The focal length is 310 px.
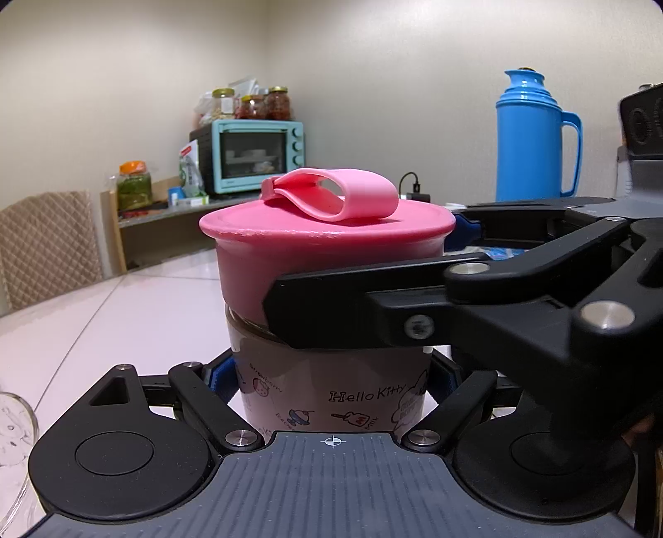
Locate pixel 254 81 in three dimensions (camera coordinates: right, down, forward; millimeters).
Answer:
(-357, -866, 1176)

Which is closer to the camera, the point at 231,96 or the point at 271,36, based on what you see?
the point at 231,96

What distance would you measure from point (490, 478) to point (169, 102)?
4.809 feet

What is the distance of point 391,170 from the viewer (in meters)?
1.078

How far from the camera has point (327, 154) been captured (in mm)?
1245

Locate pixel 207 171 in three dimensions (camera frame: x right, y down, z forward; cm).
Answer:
(-48.4, -39.2, 107.9)

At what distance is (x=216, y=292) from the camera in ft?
1.322

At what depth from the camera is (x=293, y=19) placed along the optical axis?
1.132m

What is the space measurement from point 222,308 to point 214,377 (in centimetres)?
27.7

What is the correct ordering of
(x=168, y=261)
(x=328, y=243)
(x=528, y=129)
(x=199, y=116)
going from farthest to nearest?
(x=199, y=116)
(x=168, y=261)
(x=528, y=129)
(x=328, y=243)

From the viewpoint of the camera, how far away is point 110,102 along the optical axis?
0.857 metres

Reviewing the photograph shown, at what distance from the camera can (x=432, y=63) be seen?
2.753ft

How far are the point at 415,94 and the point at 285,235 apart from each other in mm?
1086

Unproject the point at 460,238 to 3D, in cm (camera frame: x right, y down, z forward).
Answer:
(6.2, -1.7, 14.3)

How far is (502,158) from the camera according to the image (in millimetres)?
441

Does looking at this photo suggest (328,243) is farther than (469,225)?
No

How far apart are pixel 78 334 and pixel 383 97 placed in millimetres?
1136

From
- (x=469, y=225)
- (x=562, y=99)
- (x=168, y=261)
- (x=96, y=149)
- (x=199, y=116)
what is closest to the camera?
(x=469, y=225)

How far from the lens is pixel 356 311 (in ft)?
0.236

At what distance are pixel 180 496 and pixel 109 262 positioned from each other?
1239 millimetres

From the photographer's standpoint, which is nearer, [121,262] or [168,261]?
[168,261]

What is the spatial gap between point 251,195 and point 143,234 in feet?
1.540

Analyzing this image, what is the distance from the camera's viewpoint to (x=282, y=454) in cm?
5.8
